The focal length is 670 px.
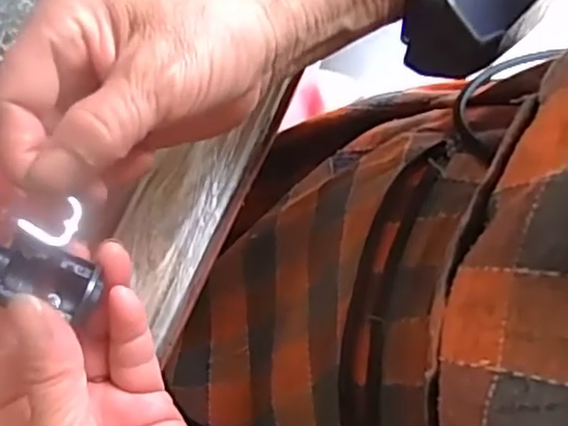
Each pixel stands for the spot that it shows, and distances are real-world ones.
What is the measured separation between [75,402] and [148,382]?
4.6 cm

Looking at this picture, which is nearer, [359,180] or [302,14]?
[302,14]

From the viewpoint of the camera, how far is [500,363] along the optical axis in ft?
0.585

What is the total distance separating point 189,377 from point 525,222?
238 millimetres

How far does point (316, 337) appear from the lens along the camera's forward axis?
31.5cm

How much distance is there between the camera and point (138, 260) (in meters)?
0.296

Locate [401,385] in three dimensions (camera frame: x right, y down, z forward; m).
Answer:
(0.044, 0.069, 0.278)

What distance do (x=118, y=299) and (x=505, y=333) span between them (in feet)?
0.373

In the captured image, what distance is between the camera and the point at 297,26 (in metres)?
0.242

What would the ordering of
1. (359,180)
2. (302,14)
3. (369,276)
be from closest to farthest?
1. (302,14)
2. (369,276)
3. (359,180)

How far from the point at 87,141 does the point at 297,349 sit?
0.173 m

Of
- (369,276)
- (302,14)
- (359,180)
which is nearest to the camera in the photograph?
(302,14)

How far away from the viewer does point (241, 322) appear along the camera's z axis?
14.54 inches

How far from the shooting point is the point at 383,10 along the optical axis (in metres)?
0.278

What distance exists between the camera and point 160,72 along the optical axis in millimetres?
200

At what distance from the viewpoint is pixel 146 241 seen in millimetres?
300

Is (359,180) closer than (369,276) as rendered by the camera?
No

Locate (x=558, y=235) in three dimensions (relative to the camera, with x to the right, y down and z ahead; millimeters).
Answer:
(60, 6, 171)

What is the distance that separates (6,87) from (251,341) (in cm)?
21.0

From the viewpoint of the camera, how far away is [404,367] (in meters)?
0.279

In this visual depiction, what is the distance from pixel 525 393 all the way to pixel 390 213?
0.523ft

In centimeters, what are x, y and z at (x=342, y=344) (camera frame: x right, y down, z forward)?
(2.3, 5.7, 29.6)
